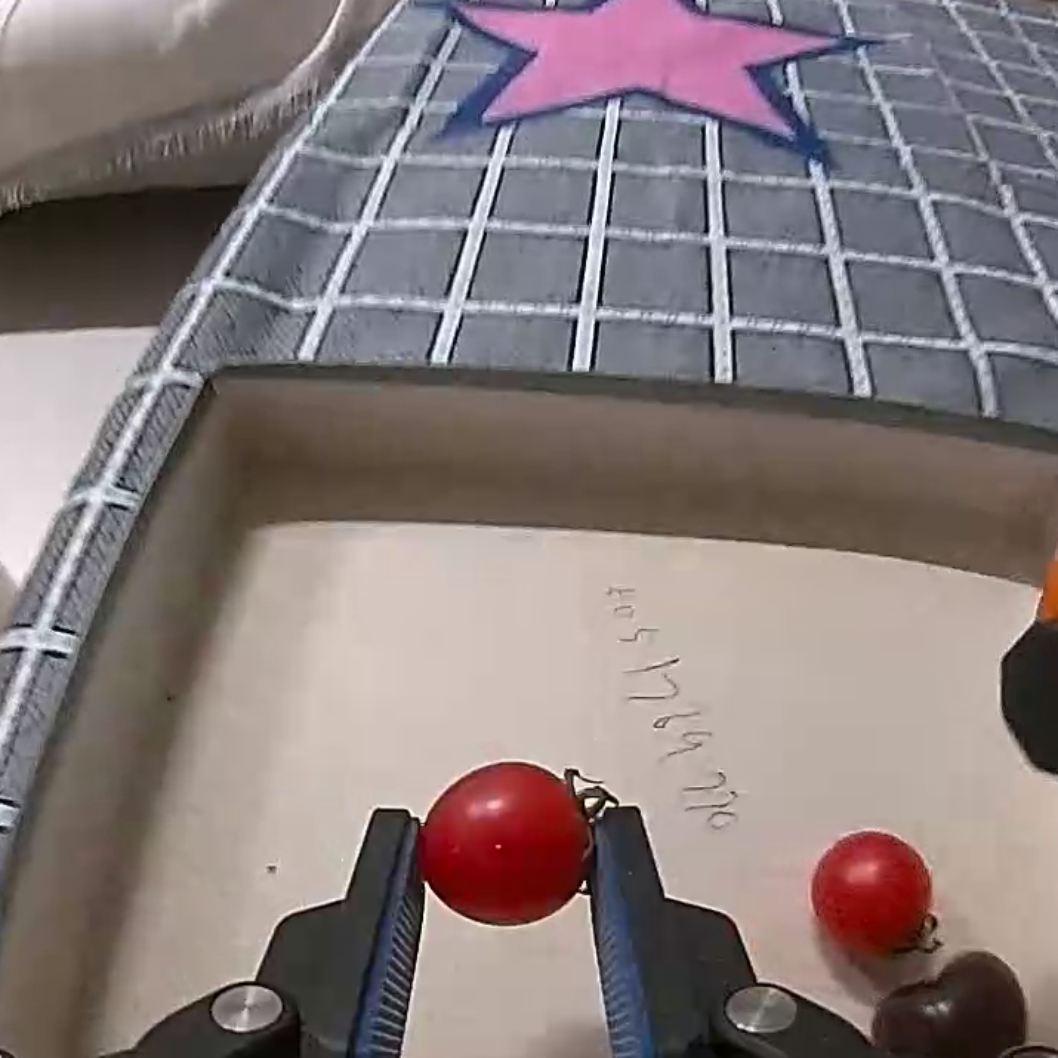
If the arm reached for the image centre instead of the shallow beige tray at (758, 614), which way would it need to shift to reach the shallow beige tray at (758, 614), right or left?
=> right
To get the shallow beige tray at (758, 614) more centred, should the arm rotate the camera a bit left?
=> no
